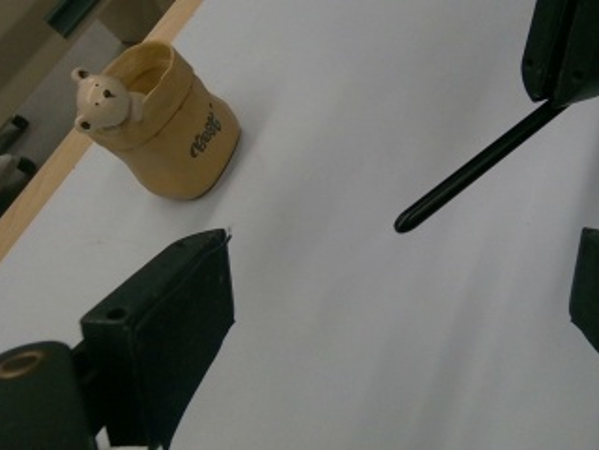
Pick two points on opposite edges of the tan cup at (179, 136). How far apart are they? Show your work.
True span: about 10.2 cm
Edge pixels: (106, 69), (219, 173)
Apparent span = sqrt((219 - 106)^2 + (173 - 69)^2) = 154 px
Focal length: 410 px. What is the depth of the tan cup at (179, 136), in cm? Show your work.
Distance = focal length * true span / apparent span = 410 * 10.2 / 154 = 27.2 cm
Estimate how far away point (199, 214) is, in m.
0.293
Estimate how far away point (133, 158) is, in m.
0.262
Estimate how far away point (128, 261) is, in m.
0.295
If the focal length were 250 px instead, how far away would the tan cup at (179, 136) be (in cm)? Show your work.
Distance = focal length * true span / apparent span = 250 * 10.2 / 154 = 16.6 cm
